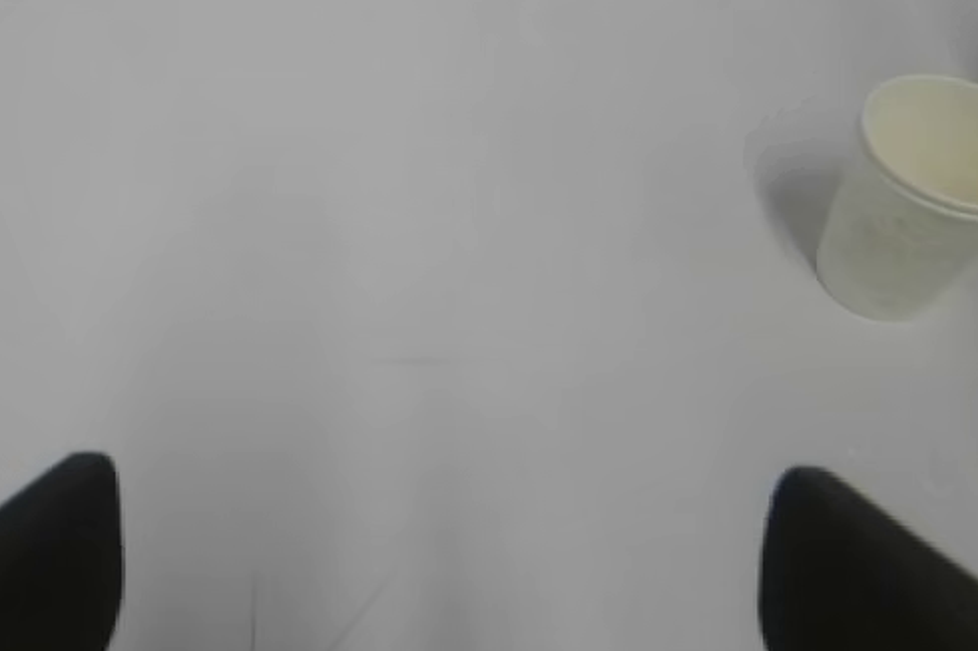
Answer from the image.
> How much do the fingers need to go left or right to get in line with the cup seen at (x=927, y=194)?
177 mm to the right.
> How far in front of the end effector tip, along its axis, is the cup seen at (x=927, y=194)?
250 mm.
